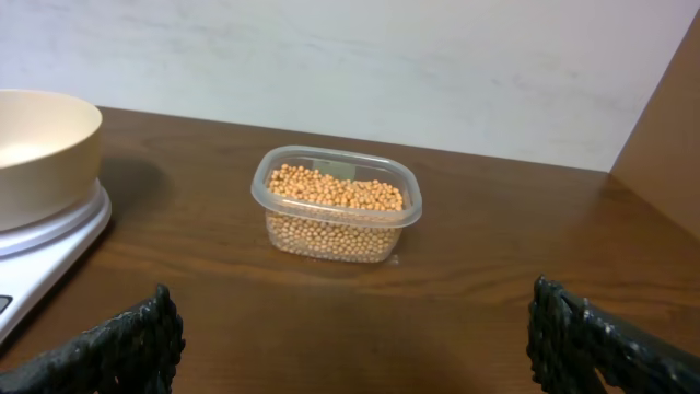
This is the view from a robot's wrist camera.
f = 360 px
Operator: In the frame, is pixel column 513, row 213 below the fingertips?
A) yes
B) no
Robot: B
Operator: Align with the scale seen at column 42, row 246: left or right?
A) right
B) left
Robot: B
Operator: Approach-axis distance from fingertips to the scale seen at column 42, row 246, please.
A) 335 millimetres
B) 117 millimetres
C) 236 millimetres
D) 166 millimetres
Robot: D
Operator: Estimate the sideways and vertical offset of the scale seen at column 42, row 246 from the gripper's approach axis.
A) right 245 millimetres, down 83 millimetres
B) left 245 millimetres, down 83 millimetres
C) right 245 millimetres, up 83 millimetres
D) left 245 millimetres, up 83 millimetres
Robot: B
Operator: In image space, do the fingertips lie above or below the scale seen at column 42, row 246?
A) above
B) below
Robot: B
